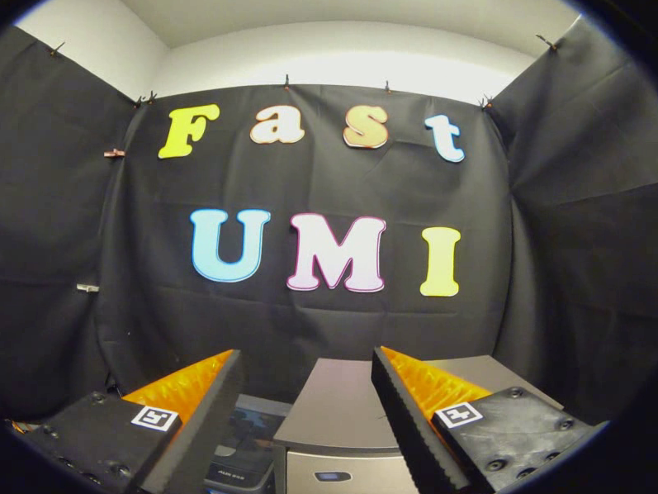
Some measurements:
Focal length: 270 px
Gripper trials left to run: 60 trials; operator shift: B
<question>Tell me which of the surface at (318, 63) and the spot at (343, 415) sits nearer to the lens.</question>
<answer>the spot at (343, 415)</answer>
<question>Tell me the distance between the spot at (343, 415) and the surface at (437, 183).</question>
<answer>1030 mm</answer>
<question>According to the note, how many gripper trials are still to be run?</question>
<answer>60 trials</answer>
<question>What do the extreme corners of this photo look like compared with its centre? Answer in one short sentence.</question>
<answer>The corners are darkened, while the centre is well lit.</answer>
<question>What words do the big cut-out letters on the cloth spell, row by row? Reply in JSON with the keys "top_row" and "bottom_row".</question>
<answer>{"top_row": "Fast", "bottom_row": "UMI"}</answer>
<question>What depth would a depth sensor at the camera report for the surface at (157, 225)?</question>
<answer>986 mm</answer>
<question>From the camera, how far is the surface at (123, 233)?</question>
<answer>964 mm</answer>
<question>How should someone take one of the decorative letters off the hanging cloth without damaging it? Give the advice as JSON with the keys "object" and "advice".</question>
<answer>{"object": "decorative letter", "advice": "Support the cloth and ease the letter off slowly from its edges so it does not bend or tear."}</answer>
